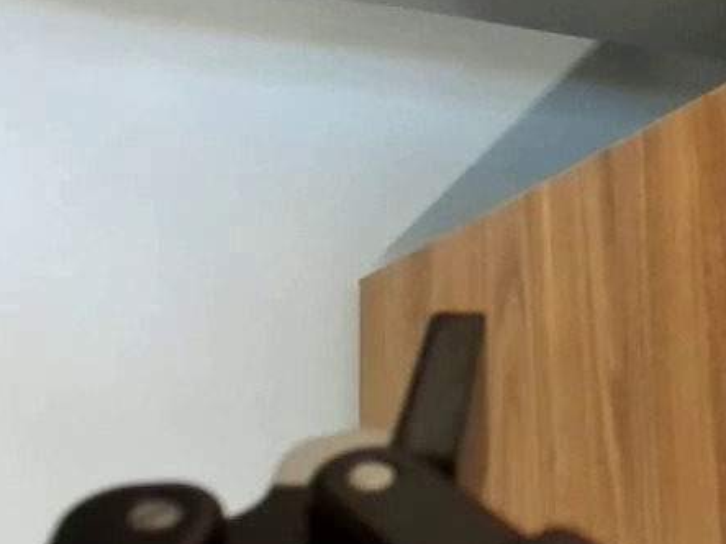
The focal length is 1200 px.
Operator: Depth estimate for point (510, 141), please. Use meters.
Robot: 0.871
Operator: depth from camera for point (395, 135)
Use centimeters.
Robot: 85.1
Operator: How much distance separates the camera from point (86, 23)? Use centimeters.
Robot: 80.9
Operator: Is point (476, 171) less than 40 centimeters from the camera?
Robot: No
